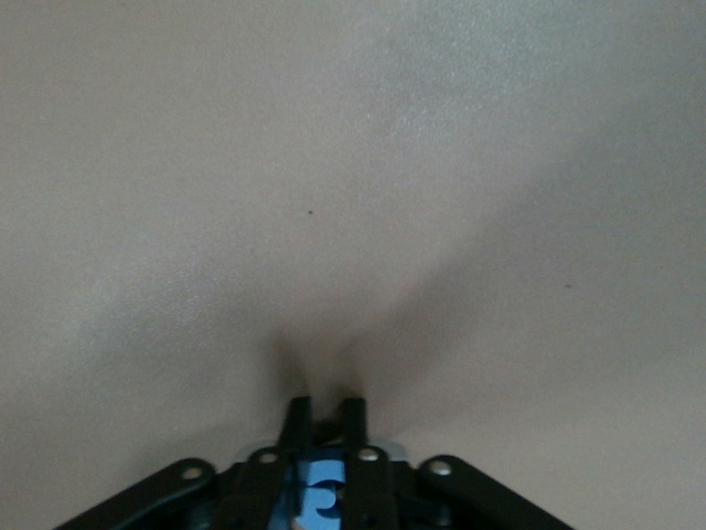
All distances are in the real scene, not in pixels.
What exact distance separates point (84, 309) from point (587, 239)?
183mm

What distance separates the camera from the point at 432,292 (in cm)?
15.2

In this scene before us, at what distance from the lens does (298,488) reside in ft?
0.436

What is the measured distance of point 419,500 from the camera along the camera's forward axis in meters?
0.106

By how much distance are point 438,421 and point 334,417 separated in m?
0.039

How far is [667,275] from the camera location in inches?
5.85

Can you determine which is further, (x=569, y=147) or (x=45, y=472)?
(x=45, y=472)

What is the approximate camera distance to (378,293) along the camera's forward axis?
0.152 m

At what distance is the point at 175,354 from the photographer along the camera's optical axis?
0.158 meters

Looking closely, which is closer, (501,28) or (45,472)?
(501,28)

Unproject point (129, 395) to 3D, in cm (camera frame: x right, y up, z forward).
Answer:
(-8.6, -4.9, 16.2)

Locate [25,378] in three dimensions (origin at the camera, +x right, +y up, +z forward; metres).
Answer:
(-0.126, -0.043, 0.162)

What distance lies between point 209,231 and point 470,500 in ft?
0.378

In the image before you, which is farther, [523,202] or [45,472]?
[45,472]

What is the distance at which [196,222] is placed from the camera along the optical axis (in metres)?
0.150

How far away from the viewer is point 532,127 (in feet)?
0.465

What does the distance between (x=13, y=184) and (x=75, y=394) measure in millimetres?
80
